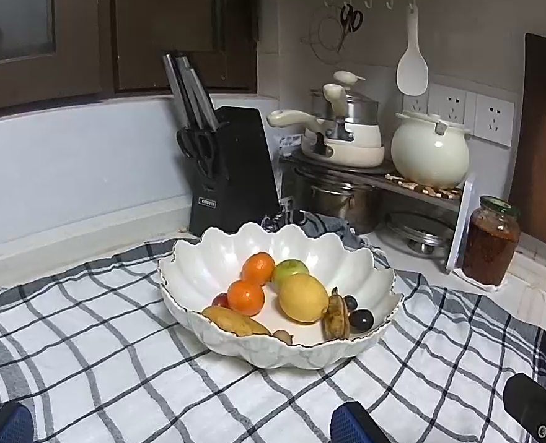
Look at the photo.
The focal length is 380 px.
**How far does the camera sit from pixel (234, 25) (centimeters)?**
~78.7 centimeters

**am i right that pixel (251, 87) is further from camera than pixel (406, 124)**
Yes

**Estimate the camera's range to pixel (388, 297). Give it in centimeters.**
~42.9 centimeters

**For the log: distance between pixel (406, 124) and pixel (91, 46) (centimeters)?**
~56.0 centimeters

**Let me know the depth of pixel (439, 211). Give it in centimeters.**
~80.6 centimeters

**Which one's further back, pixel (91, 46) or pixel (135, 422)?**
Pixel (91, 46)

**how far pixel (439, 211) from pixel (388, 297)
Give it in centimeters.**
~46.1 centimeters

